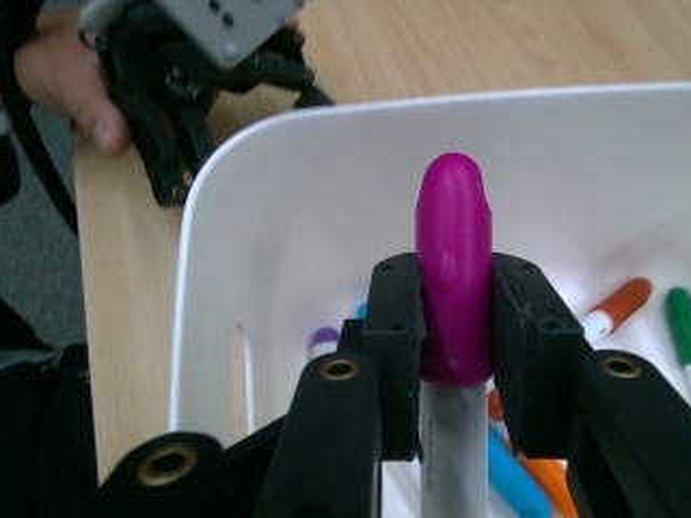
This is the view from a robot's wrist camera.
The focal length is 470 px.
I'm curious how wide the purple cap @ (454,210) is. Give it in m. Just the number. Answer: 0.014
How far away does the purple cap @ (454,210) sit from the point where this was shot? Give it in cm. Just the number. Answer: 9.5
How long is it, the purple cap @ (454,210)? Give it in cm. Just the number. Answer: 4.8
